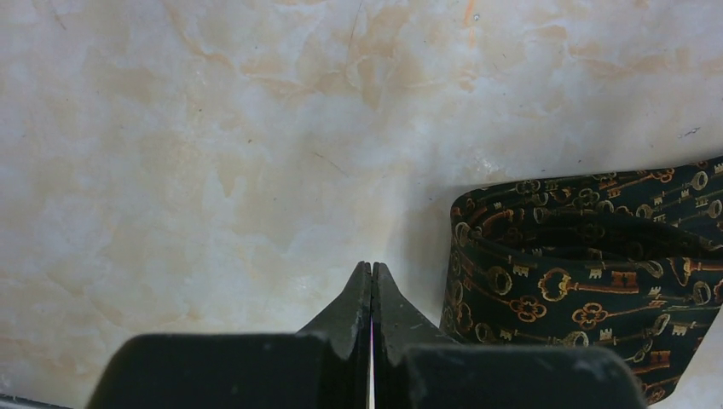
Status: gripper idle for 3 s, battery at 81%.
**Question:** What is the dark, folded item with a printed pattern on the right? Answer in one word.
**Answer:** Cloth

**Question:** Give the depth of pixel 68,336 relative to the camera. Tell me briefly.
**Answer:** Roughly 0.185 meters.

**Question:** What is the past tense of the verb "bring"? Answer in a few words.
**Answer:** It is "brought".

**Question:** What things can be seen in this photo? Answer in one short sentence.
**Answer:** A folded patterned cloth on a marbled surface, with a black gripper at the bottom edge.

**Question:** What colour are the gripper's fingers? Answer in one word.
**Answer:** Black

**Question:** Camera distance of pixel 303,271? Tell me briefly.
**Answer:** Maybe 0.185 meters.

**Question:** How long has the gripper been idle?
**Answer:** 3 s

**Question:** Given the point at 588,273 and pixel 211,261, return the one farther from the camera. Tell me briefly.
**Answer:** Farther: pixel 211,261

